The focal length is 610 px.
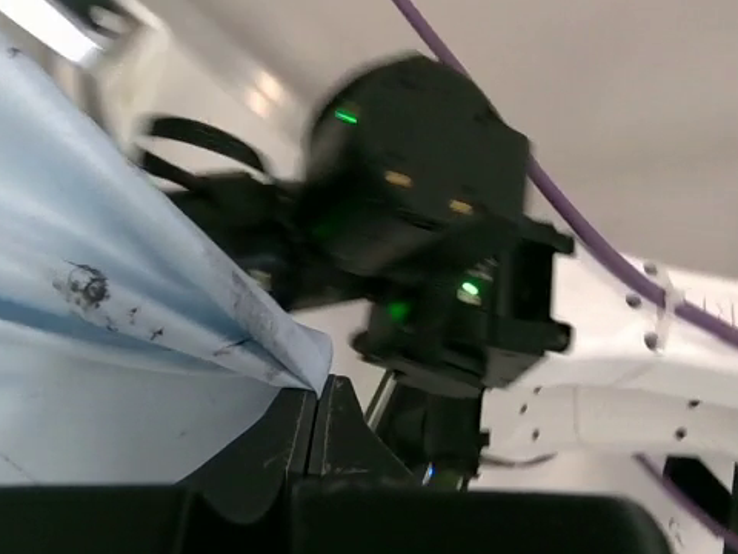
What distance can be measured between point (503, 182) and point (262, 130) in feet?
1.62

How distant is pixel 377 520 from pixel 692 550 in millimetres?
966

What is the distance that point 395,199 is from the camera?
0.589 ft

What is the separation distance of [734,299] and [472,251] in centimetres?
15.3

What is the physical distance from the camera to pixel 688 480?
0.84 m

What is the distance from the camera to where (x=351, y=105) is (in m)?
0.19

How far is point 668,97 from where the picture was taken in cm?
54.6

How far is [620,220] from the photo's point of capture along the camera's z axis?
26.53 inches

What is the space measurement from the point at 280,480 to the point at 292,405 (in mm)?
35

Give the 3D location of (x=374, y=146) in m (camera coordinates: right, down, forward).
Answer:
(0.001, -0.038, 0.180)

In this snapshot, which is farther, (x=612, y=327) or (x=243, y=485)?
(x=612, y=327)

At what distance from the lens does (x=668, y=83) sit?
53.6 centimetres

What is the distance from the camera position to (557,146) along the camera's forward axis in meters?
0.63

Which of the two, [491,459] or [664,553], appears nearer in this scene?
[664,553]

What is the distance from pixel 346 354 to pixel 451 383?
0.35 metres

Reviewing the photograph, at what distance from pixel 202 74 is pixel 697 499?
2.780ft

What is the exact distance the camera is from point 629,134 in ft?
1.94

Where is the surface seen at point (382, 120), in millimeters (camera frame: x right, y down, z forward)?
(4, -46, 184)

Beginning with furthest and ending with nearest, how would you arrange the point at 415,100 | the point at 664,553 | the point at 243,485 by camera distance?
1. the point at 415,100
2. the point at 243,485
3. the point at 664,553

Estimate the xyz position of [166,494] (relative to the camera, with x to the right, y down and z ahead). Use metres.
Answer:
(-0.013, 0.013, 0.036)

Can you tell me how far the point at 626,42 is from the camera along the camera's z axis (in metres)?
0.53

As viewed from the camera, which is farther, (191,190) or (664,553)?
(191,190)

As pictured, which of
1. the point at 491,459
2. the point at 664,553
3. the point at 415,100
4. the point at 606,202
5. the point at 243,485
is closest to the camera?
the point at 664,553
